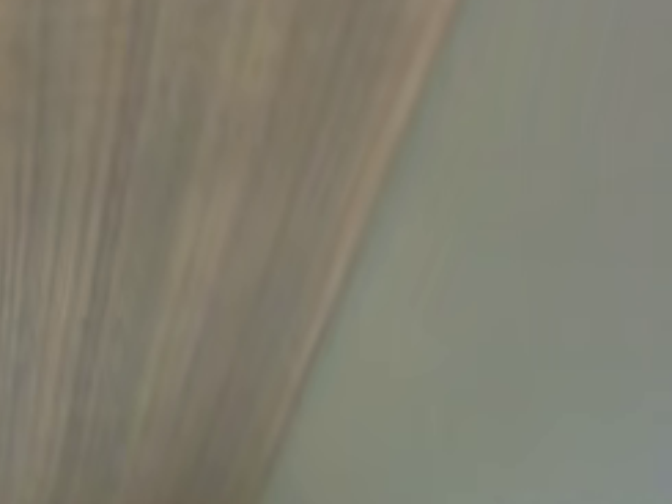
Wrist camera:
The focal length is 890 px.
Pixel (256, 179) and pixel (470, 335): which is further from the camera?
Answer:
Pixel (470, 335)
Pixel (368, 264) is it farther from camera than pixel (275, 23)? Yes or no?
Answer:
Yes
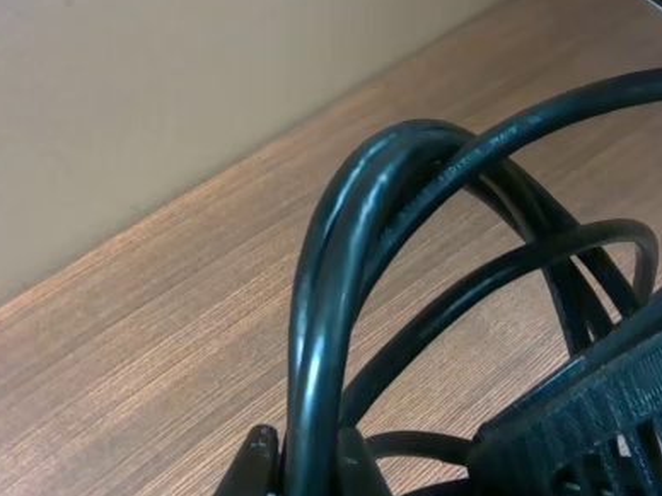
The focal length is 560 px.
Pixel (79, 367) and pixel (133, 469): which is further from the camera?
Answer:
Pixel (79, 367)
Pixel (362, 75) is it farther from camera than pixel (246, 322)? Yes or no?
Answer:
Yes
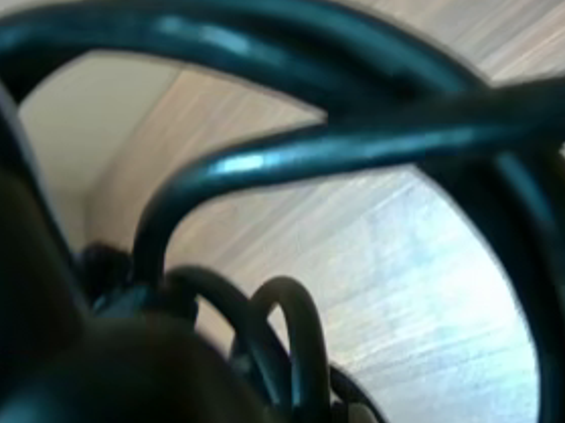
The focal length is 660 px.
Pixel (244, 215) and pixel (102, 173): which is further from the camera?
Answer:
Pixel (102, 173)
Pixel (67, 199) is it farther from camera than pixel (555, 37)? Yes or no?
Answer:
Yes
